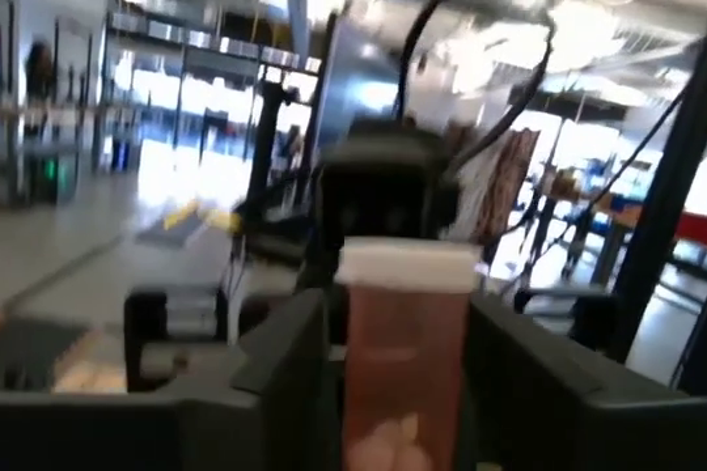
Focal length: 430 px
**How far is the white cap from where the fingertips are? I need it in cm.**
3.6 cm.

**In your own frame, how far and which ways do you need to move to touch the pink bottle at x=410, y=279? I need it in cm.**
0.1 cm to the right, 2.2 cm up, 2.6 cm back.

